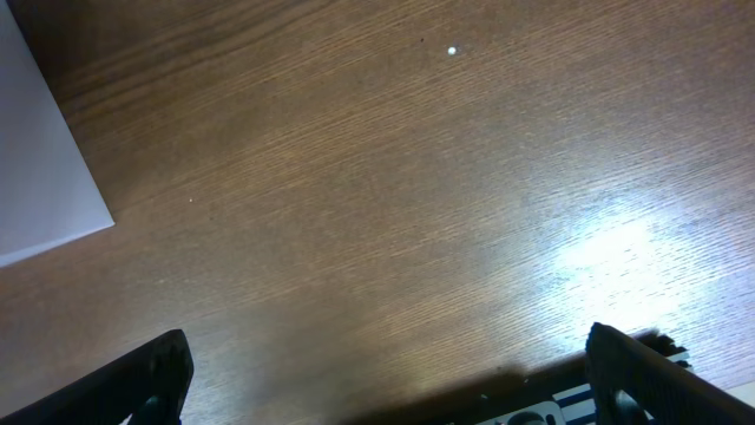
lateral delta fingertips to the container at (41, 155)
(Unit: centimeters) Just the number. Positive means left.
22.0

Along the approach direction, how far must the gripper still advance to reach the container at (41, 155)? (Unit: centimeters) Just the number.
16.9

